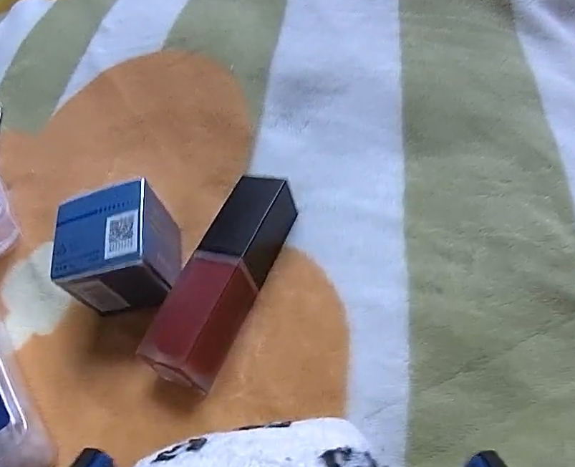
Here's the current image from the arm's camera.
[request] What's the range from the camera to pixel x=128, y=348?
[reply] Around 14.7cm.
[request] what's the real distance pixel x=542, y=276 to pixel x=371, y=56
[reply] Around 13.9cm.
[request] Give the depth of pixel x=371, y=56 relative to the camera.
[reply] Around 21.6cm.
[request] Is the camera more than 33cm away from pixel x=272, y=344? (Y/N)
[reply] N.
[request] Less than 5cm from the camera: is that where pixel x=567, y=343 is? (Y/N)
[reply] N.
[request] is the camera less than 30cm away from pixel x=542, y=276
(Y/N)
[reply] Y.
